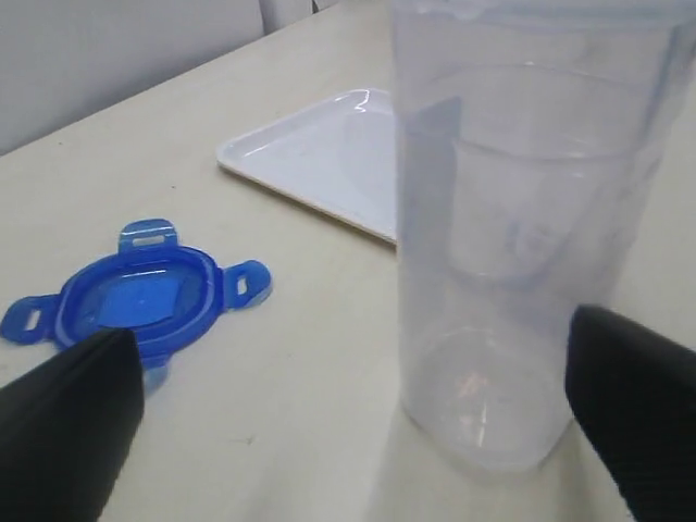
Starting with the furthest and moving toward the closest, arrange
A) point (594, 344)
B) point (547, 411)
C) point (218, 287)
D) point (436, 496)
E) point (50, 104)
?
1. point (50, 104)
2. point (218, 287)
3. point (547, 411)
4. point (436, 496)
5. point (594, 344)

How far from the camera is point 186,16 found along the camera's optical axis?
24.52 inches

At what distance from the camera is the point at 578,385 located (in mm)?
115

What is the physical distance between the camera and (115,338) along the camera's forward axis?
0.109m

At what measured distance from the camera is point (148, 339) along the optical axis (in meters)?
0.250

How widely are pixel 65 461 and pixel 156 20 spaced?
0.585 metres

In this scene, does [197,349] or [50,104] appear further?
[50,104]

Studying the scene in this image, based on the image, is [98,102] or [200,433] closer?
[200,433]

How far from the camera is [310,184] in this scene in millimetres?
378

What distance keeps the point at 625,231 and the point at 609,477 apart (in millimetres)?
161

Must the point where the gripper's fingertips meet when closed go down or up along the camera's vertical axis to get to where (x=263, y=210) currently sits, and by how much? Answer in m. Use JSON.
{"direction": "up", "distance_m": 0.049}

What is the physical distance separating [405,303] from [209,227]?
5.67 inches

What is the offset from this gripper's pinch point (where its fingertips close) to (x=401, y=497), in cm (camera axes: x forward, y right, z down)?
(6.8, 1.8, 5.9)

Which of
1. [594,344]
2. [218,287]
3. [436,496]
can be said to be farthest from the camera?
[218,287]

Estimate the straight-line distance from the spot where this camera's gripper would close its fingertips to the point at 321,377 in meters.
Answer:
0.119

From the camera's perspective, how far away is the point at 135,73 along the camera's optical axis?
57.4 centimetres

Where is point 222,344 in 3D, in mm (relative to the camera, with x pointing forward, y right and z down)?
(254, -59, 51)

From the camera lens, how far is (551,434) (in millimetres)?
204

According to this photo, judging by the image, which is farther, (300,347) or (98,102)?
(98,102)

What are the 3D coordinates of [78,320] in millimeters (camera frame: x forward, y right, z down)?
(269, -133, 42)

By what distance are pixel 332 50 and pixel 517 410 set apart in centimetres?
54.8

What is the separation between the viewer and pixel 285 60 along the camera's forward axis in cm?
64.0

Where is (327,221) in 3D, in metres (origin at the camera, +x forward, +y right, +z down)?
(0.341, -0.012, -0.009)

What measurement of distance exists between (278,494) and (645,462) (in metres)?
0.135

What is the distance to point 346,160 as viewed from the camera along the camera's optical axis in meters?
0.408

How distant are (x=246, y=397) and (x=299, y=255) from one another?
102 millimetres

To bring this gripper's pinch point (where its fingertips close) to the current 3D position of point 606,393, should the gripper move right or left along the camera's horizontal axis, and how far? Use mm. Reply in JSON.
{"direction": "right", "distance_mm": 48}
